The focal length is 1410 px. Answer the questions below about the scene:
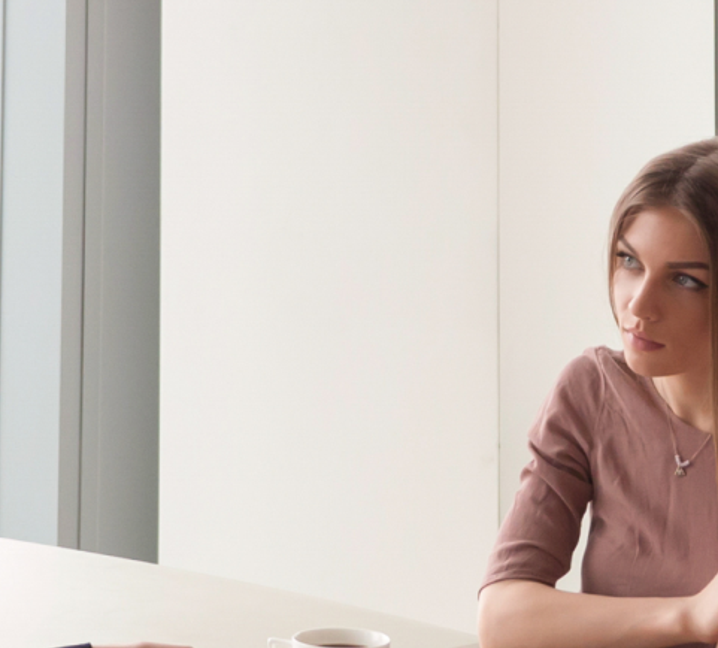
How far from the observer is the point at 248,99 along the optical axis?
3481mm

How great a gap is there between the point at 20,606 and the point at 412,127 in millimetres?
1847

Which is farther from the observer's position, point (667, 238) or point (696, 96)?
point (696, 96)

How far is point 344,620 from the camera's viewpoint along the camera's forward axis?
5.74 feet

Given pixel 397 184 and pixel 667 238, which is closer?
pixel 667 238

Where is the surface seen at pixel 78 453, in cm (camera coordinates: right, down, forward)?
(-68, 31, 340)

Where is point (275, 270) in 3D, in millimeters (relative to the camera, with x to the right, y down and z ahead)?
(-204, -128, 3455)

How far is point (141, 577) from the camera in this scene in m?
1.99

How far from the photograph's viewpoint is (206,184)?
11.5 feet

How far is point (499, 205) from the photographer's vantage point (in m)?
3.36

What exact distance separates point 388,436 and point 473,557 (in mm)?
353

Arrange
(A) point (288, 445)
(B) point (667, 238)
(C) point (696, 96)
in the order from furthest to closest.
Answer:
1. (A) point (288, 445)
2. (C) point (696, 96)
3. (B) point (667, 238)

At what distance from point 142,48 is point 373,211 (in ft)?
2.37

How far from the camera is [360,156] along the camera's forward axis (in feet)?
11.1

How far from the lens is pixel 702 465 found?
1734mm

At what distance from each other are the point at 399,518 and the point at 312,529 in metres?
0.22

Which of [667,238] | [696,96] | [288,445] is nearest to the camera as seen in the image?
[667,238]

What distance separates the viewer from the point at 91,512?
3439 millimetres

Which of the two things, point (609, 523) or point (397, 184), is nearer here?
point (609, 523)

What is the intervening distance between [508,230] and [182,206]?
0.81 m

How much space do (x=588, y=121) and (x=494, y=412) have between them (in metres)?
0.71

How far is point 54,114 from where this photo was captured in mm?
3360

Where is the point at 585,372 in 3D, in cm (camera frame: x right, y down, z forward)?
(30, 6, 188)
